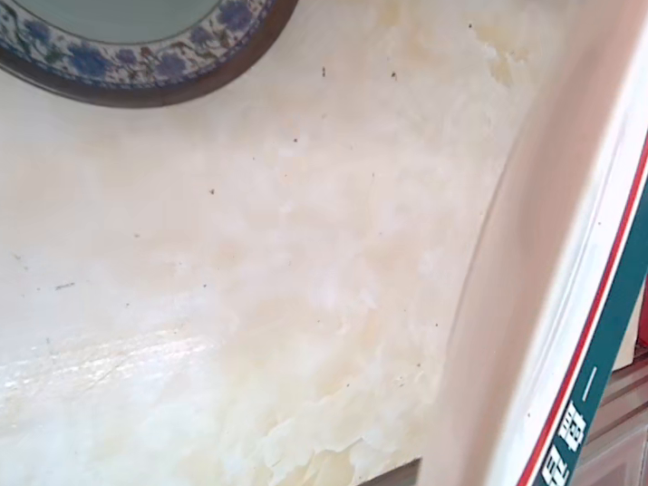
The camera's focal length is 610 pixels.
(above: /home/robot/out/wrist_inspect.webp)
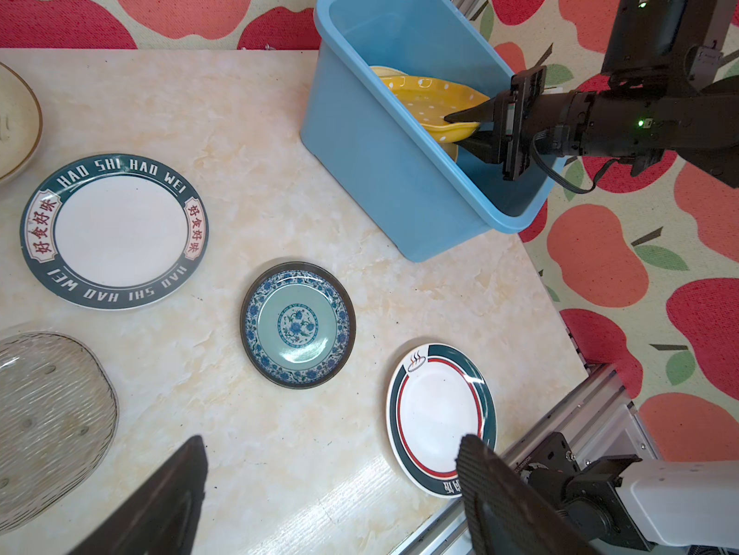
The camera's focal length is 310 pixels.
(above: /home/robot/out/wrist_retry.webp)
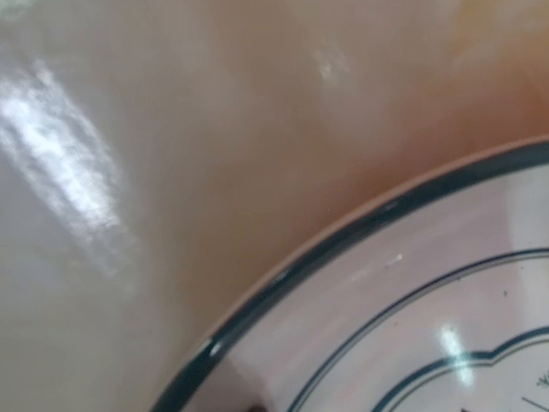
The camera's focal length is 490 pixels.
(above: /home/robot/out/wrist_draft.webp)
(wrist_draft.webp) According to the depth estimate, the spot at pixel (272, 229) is 9.7 centimeters from the camera.
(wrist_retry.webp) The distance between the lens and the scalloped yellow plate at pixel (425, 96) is 45.6 centimeters.
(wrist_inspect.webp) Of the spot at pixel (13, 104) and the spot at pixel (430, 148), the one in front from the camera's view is the spot at pixel (13, 104).
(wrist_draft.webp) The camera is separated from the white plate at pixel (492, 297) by 9.8 centimeters.
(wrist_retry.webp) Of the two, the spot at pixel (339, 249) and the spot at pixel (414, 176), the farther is the spot at pixel (339, 249).
